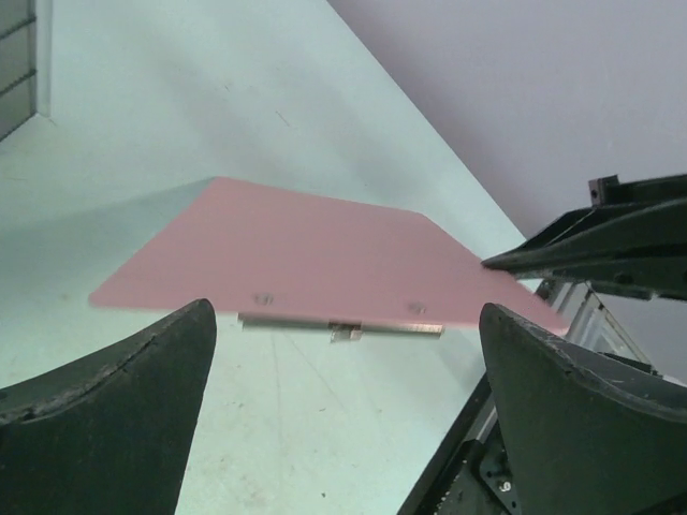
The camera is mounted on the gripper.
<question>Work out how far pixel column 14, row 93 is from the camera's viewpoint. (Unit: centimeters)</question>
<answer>Approx. 35.4cm.</answer>
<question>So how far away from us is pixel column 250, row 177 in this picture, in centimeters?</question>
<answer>Approx. 49.3cm.</answer>
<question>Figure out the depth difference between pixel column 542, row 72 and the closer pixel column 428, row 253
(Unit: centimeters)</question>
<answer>Approx. 31.0cm.</answer>
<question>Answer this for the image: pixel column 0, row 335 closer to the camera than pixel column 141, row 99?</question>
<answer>Yes.</answer>
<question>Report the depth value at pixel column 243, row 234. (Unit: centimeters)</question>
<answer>Approx. 30.7cm.</answer>
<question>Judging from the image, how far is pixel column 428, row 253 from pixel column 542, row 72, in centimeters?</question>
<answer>Approx. 45.6cm.</answer>
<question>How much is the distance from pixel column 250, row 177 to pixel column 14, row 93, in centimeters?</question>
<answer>Approx. 21.1cm.</answer>
